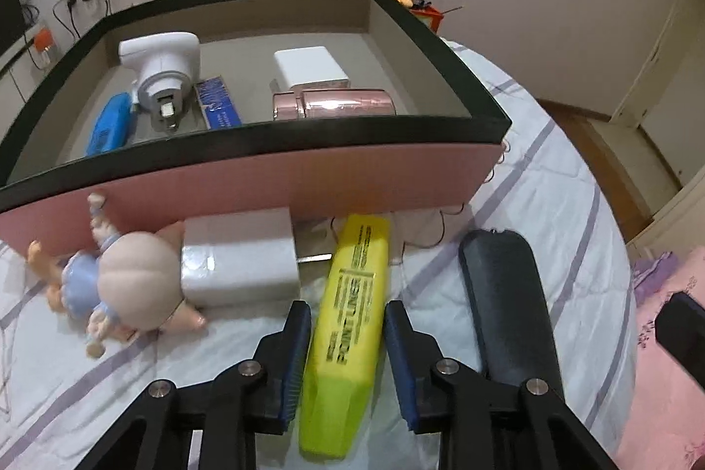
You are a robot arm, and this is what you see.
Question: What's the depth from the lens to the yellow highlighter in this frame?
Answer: Roughly 10 cm

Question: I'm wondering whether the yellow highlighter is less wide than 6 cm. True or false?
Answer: True

